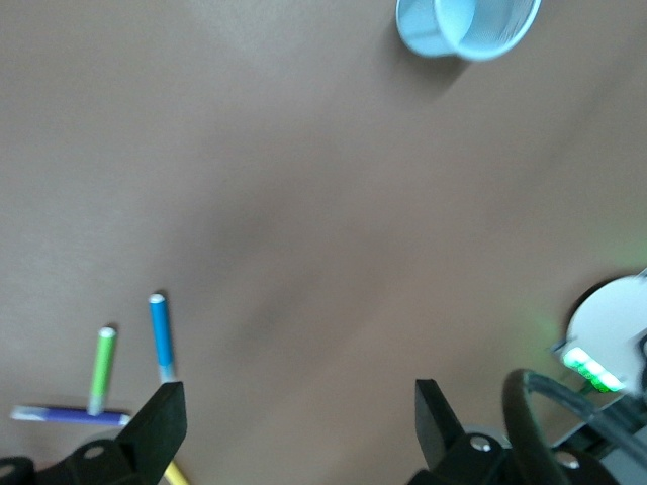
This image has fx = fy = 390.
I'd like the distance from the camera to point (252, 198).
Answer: 432 mm
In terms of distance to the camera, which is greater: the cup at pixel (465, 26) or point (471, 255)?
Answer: point (471, 255)
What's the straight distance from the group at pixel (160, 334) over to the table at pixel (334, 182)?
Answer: 277 mm
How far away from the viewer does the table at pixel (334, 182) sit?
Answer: 439 mm
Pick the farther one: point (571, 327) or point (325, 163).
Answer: point (571, 327)
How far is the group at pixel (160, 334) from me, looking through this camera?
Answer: 470 mm
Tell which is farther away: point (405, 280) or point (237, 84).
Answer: point (405, 280)
